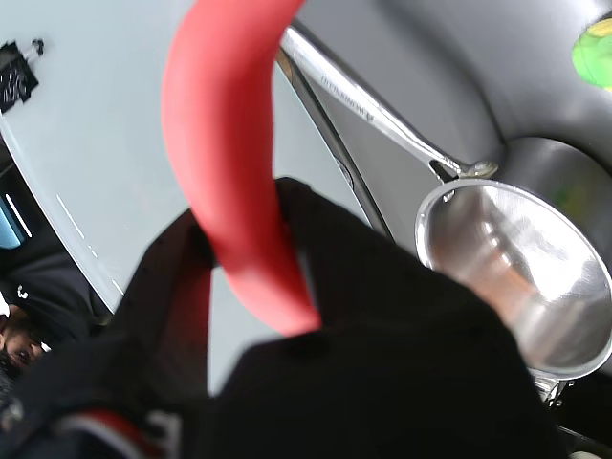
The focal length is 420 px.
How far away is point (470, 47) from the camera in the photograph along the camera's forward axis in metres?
0.292

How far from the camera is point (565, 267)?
34.0 cm

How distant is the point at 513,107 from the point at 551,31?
0.293 ft

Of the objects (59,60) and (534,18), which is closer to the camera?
(534,18)

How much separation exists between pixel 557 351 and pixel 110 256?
0.506 meters

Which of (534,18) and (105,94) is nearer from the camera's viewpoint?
(534,18)

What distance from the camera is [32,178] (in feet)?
1.293

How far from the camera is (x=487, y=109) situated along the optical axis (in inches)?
12.70

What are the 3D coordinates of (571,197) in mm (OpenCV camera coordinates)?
(182, -23, 220)

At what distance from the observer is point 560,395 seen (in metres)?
0.362

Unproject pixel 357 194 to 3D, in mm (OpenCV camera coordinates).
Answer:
(92, -57, 623)

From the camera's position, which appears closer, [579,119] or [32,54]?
[579,119]

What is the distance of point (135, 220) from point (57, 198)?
10.6 cm

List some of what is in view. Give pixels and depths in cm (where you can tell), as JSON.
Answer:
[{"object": "chilli", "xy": [215, 123]}, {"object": "steel pan", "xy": [516, 278], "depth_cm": 39.2}]

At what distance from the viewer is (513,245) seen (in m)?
0.388

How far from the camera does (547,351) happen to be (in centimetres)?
32.0

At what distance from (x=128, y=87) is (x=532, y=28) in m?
0.433

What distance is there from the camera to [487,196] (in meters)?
0.377
